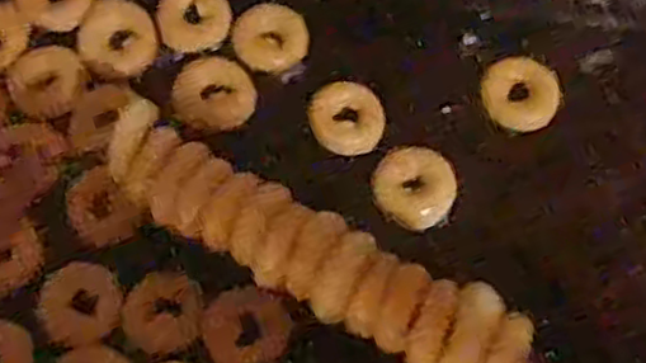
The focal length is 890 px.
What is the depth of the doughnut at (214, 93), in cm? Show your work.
Edges: (170, 93), (257, 93)
Actual size: about 8.8 cm
Size in the image = 257 - 170 = 87 px
Depth = focal length * actual size / size in the image = 890 * 8.8 / 87 = 90.0 cm
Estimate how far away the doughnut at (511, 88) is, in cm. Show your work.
Edges: (480, 94), (562, 94)
Actual size: about 8.2 cm
Size in the image = 562 - 480 = 82 px
Depth = focal length * actual size / size in the image = 890 * 8.2 / 82 = 89.0 cm
